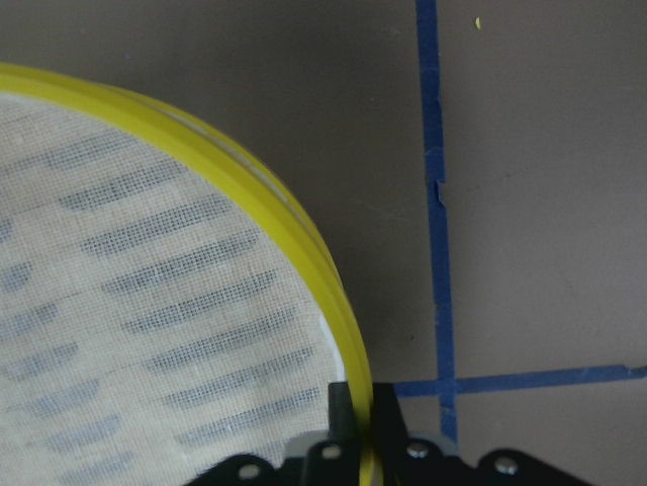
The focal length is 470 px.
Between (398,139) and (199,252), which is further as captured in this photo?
(398,139)

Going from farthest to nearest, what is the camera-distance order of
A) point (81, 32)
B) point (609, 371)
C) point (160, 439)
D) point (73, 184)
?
point (609, 371)
point (81, 32)
point (160, 439)
point (73, 184)

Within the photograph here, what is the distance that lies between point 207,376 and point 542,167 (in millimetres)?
195

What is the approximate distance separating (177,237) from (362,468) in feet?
0.310

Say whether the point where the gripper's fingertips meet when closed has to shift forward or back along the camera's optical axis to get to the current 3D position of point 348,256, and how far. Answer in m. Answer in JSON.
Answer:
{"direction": "forward", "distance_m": 0.094}

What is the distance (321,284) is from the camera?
12.7cm

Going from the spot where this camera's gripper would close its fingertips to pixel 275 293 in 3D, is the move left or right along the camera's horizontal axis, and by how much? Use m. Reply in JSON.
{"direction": "left", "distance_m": 0.029}

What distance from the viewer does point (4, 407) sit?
0.560ft

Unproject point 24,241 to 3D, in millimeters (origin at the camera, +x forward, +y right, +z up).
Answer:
(159, -102, 1)

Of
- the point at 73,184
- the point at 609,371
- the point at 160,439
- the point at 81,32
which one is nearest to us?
the point at 73,184

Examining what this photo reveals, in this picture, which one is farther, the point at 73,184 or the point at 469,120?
the point at 469,120

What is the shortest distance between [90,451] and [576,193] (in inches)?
10.08

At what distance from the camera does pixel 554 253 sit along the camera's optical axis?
255 millimetres

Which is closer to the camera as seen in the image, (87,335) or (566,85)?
(87,335)

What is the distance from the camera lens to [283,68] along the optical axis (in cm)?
23.7

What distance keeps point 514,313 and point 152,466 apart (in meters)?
0.196

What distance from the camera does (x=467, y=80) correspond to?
238mm

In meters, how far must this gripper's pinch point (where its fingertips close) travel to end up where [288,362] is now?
0.031

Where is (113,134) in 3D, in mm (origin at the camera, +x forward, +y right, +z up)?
(147, -66, 35)

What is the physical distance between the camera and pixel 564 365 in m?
0.268

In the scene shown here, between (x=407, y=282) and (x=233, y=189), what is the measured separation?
0.159 metres

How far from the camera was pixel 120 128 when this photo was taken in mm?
114

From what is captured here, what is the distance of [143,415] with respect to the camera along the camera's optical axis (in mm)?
174

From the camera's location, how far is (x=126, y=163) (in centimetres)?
15.1

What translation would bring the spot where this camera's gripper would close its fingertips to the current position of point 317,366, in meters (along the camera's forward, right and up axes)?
(0.008, -0.015, 0.014)

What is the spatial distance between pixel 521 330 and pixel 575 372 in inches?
1.66

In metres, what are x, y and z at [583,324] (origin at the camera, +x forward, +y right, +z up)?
(0.263, 0.145, -0.045)
